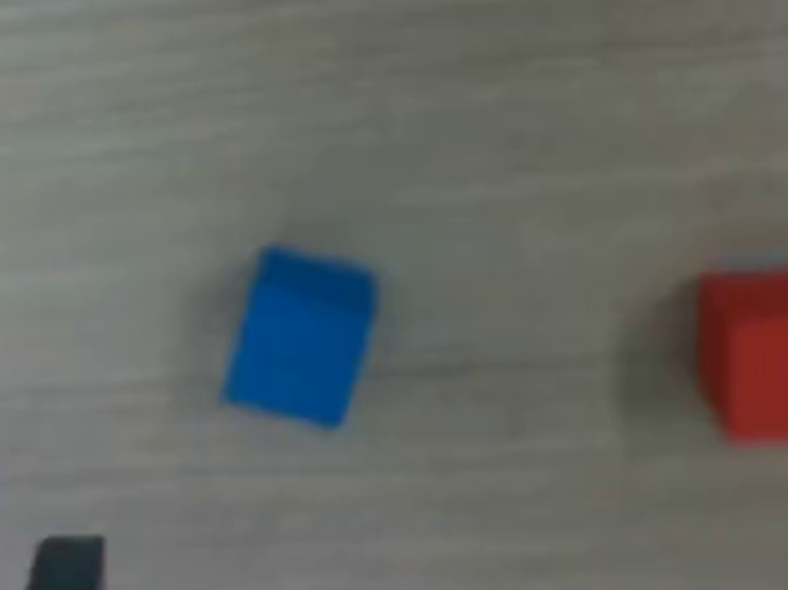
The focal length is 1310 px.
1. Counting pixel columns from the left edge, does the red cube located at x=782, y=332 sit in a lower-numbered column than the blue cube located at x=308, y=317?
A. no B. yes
A.
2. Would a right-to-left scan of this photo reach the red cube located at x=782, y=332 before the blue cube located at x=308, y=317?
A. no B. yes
B.
